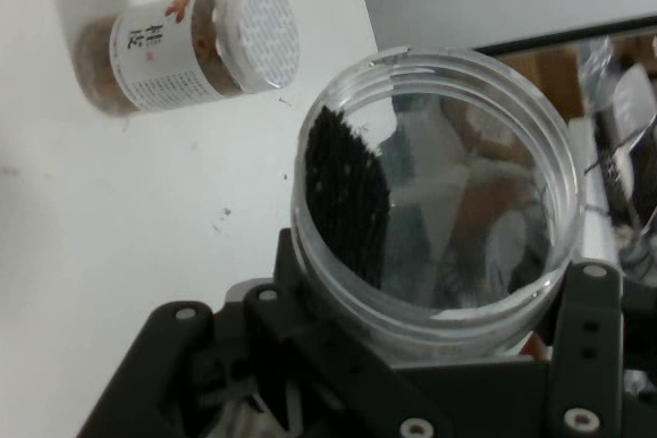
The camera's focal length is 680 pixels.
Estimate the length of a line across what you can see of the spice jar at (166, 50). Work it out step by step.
Actual size ~ 13.2 cm
Edges: (76, 68), (295, 26)
Size in pixels = sqrt((295 - 76)**2 + (68 - 26)**2) = 223 px
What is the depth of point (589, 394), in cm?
10.2
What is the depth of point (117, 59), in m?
0.392
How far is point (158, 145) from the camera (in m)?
0.468
